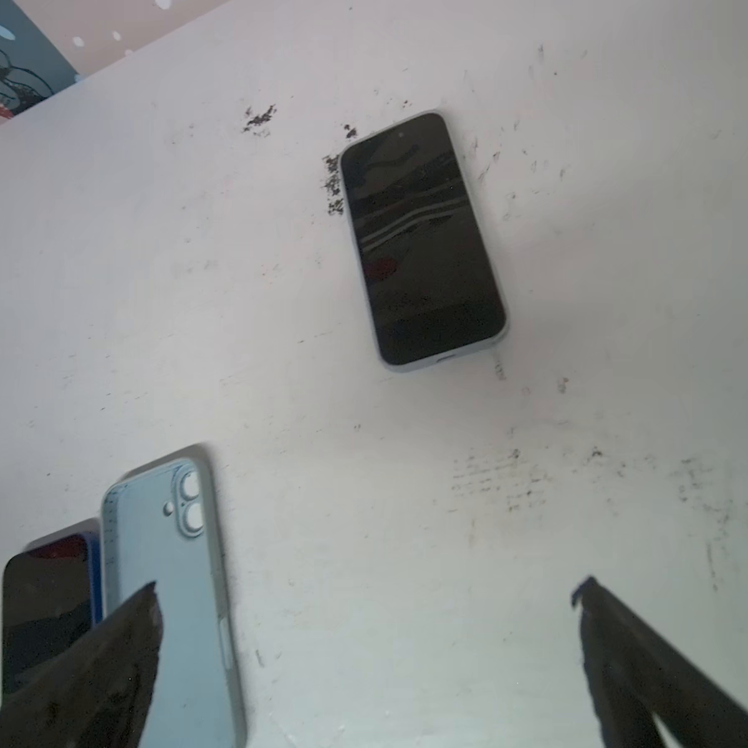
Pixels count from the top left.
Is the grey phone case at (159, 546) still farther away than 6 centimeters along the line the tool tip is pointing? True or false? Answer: true
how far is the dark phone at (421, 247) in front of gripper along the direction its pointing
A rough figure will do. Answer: Approximately 19 centimeters.
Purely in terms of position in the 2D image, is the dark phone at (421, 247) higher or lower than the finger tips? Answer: In the 2D image, the dark phone at (421, 247) appears higher than the finger tips.
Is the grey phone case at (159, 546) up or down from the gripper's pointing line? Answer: Shift down.
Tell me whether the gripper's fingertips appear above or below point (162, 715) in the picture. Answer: The gripper's fingertips appear above point (162, 715) in the picture.
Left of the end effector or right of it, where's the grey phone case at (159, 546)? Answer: Left, as far as I can tell.
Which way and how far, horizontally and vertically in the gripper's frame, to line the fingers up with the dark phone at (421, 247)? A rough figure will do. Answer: You'd move 3 centimeters to the right and 4 centimeters up.
